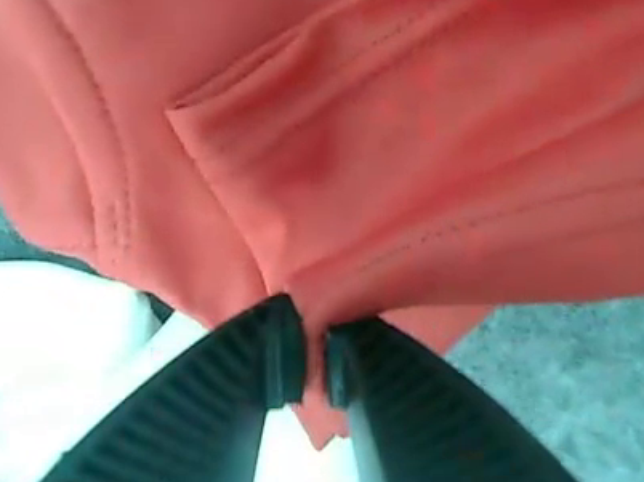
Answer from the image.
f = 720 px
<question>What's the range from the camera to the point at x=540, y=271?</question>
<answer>129 millimetres</answer>
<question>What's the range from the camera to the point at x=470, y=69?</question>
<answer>129 millimetres</answer>
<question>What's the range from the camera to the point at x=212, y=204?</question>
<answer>143 millimetres</answer>
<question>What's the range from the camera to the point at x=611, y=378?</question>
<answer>167 millimetres</answer>
